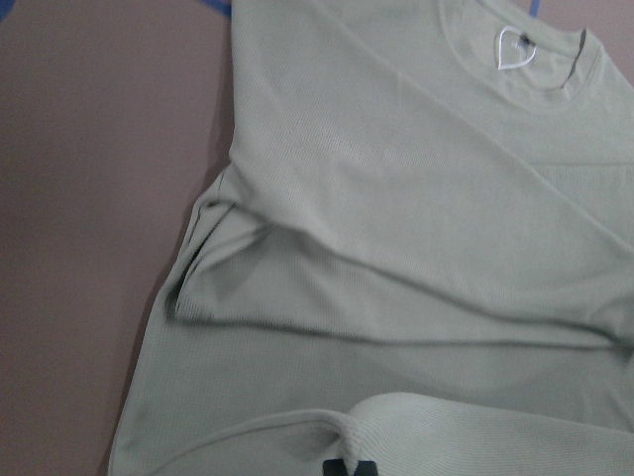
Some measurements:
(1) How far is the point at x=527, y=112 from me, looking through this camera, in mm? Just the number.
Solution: 446
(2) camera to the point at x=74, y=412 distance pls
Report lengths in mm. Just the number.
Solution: 280
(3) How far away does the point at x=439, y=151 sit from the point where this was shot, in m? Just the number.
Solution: 0.403
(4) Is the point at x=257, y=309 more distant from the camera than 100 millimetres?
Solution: yes
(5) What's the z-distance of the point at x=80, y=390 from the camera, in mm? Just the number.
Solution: 282
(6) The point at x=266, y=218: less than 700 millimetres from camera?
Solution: yes
